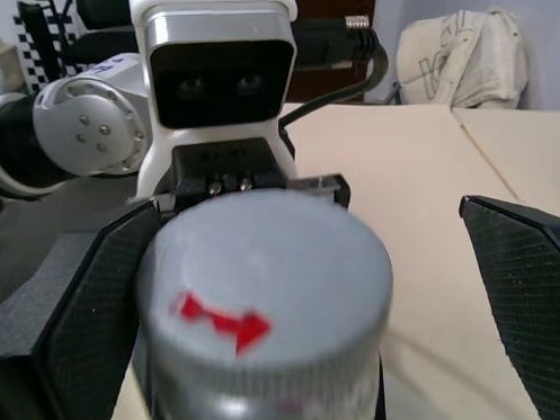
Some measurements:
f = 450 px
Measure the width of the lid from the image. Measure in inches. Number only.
1.8
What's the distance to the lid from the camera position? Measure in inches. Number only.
3.0
